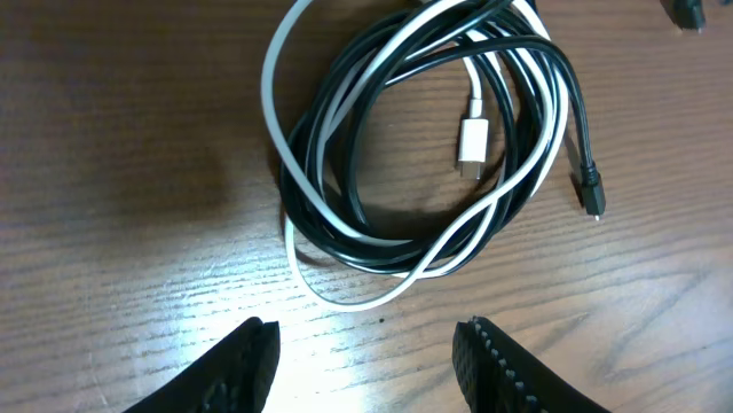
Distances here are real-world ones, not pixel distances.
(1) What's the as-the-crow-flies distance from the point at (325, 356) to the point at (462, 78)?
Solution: 125 mm.
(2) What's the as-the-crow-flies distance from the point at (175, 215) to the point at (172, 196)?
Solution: 6 mm.
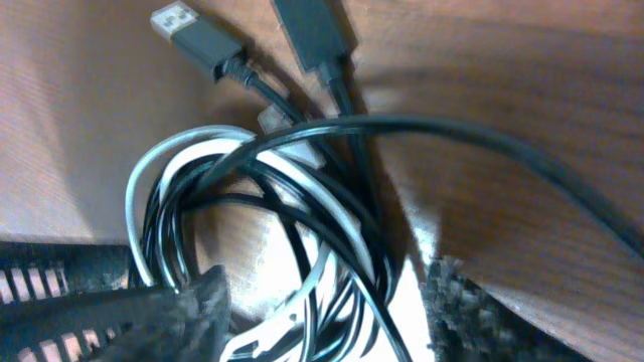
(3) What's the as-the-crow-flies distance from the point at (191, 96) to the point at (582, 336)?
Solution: 146 mm.
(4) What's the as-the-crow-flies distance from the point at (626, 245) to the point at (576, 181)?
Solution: 20 mm.
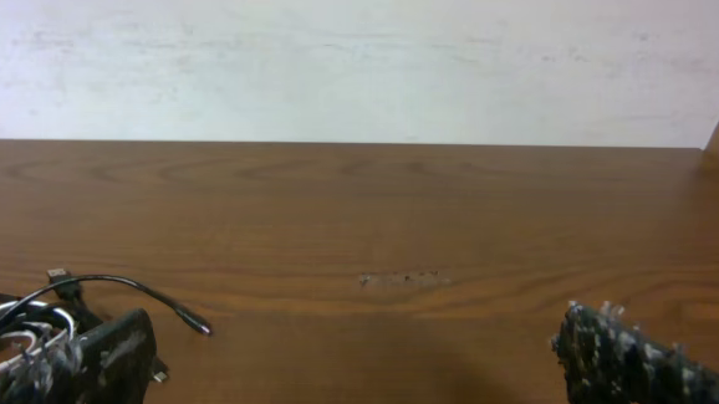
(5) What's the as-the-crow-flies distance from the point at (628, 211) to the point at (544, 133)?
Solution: 182 mm.
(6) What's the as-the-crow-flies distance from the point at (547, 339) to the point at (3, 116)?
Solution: 758 mm.
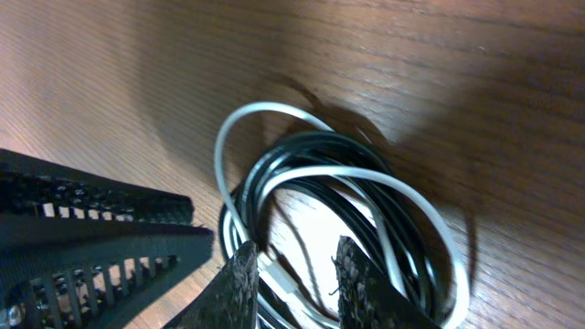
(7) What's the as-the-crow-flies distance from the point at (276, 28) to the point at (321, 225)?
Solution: 82 mm.
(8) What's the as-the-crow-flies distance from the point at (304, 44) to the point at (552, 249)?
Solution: 104 mm.
